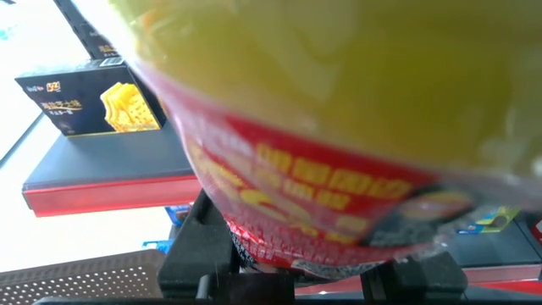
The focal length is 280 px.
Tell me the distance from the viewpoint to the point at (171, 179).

Approximately 13.5 in

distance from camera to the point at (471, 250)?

Approximately 24.7 in

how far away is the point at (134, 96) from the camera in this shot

Approximately 14.0 in

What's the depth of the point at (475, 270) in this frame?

Approximately 23.6 in

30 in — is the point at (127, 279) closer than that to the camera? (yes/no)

Yes

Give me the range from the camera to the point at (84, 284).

Approximately 13.3 in

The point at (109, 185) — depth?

Approximately 13.8 in

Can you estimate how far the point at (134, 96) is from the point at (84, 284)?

Approximately 9.5 in

